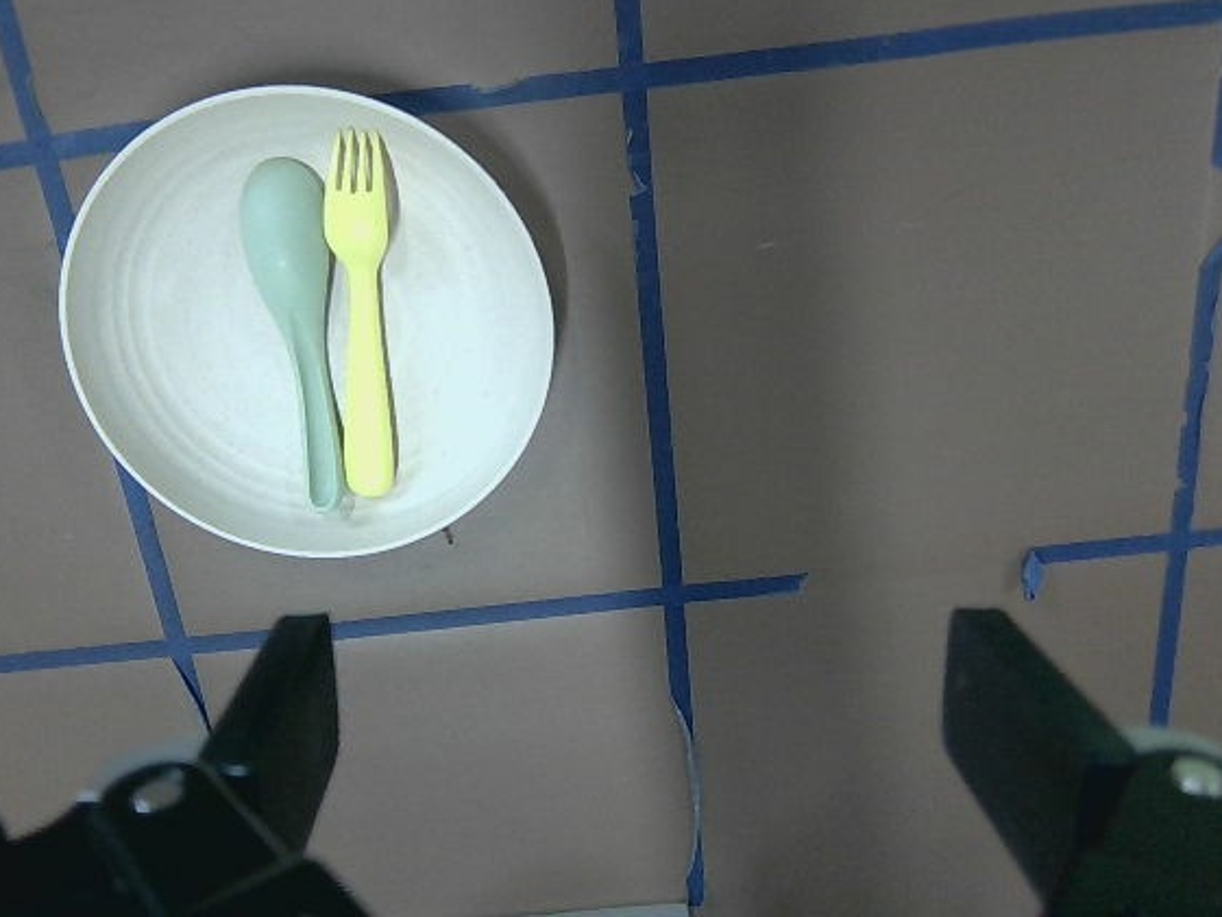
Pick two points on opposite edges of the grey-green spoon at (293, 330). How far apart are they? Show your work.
Physical size: about 14.7 cm
Opposite edges: (277, 157), (310, 500)
Apparent size = sqrt((310 - 277)^2 + (500 - 157)^2) = 345 px
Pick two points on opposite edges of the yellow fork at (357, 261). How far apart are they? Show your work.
Physical size: about 15.6 cm
Opposite edges: (354, 131), (364, 495)
Apparent size = sqrt((364 - 354)^2 + (495 - 131)^2) = 364 px
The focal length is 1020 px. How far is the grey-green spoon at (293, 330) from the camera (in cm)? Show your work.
Distance = focal length * physical size / apparent size = 1020 * 14.7 / 345 = 43.5 cm
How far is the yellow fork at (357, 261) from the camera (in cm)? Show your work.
Distance = focal length * physical size / apparent size = 1020 * 15.6 / 364 = 43.7 cm
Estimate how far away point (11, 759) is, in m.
0.512
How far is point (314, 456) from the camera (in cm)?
44.8
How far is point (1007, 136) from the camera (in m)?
0.414
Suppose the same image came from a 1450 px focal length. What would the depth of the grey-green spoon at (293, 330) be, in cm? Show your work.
Distance = focal length * physical size / apparent size = 1450 * 14.7 / 345 = 61.8 cm
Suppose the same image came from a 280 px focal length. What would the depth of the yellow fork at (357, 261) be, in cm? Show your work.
Distance = focal length * physical size / apparent size = 280 * 15.6 / 364 = 12.0 cm
